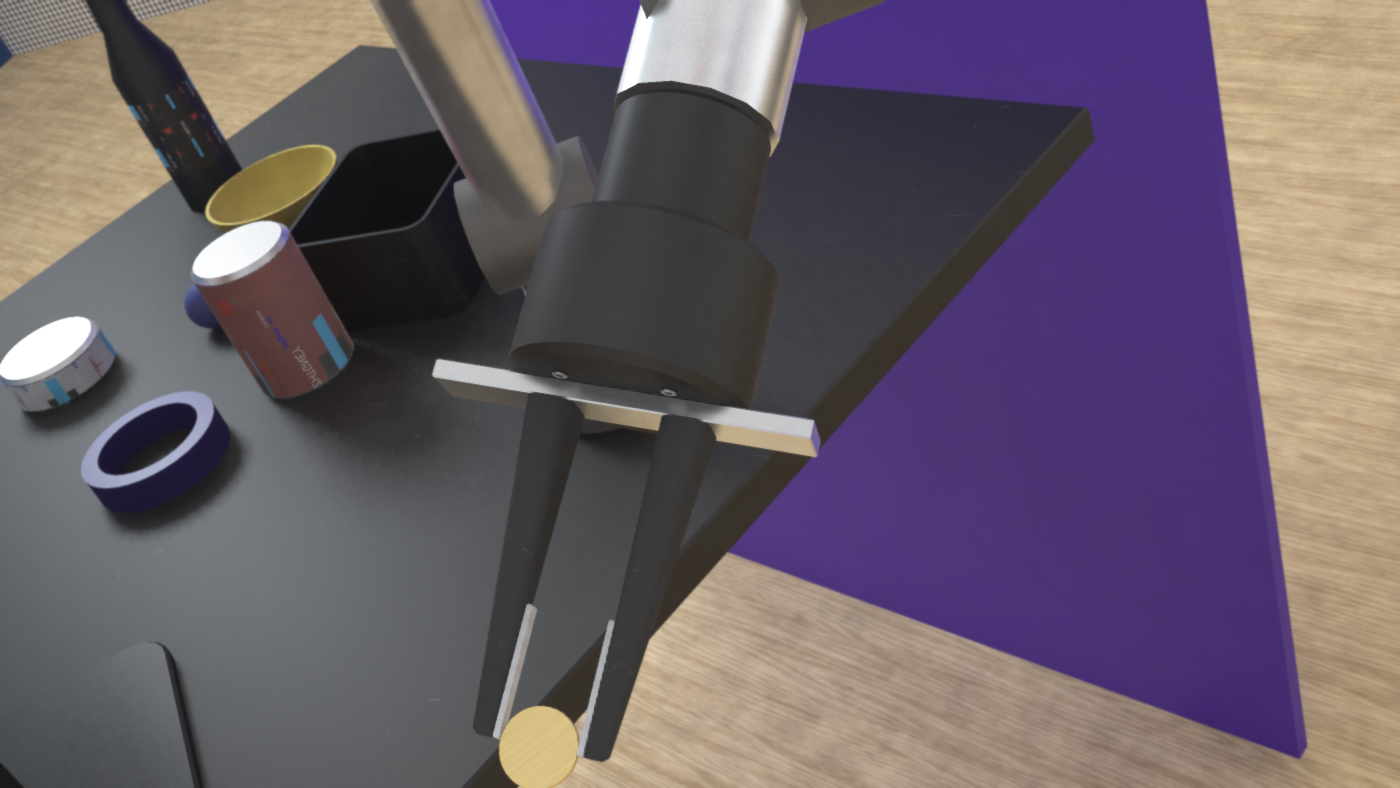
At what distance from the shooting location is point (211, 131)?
4.572 ft

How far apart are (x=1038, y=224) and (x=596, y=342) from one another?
3.299 ft

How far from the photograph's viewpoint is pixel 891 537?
1.881 meters

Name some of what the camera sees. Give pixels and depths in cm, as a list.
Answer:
- can [57, 365]: 119.2 cm

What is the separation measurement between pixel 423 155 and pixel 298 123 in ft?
1.182

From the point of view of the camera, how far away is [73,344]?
121.0cm

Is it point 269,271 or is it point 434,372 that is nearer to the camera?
point 434,372

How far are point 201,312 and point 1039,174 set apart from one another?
649 mm

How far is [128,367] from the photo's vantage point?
48.31 inches

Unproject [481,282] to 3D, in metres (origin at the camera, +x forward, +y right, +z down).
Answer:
(1.147, -0.163, -0.083)

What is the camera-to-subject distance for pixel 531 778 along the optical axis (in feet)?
1.428

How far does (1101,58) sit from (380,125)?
2.171ft

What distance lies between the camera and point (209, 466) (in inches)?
41.90

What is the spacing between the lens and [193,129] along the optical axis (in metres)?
1.377

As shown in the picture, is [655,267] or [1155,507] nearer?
[655,267]

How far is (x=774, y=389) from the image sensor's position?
0.930 metres

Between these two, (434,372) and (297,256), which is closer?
(434,372)

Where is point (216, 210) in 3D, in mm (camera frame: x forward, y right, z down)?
(1336, -421, -160)
